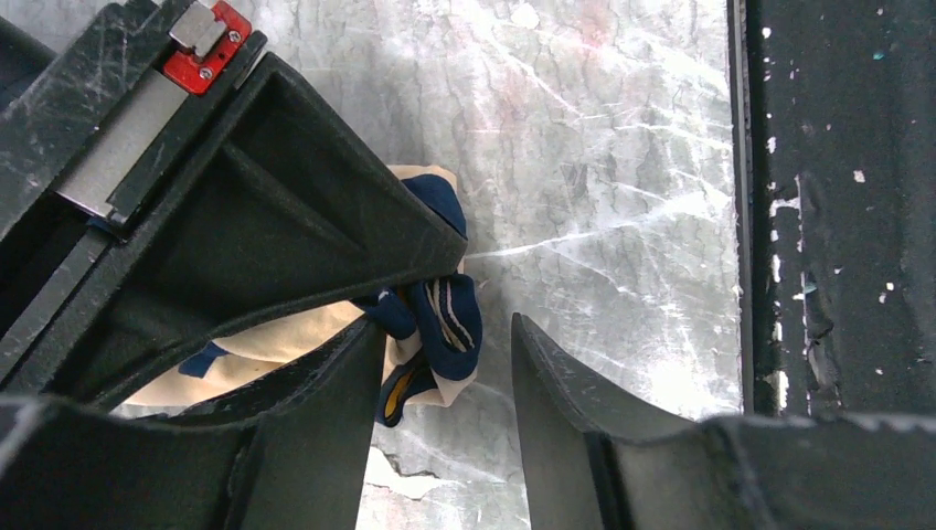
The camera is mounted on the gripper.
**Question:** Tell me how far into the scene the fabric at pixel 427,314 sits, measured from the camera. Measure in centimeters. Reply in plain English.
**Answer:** Estimated at 15 cm.

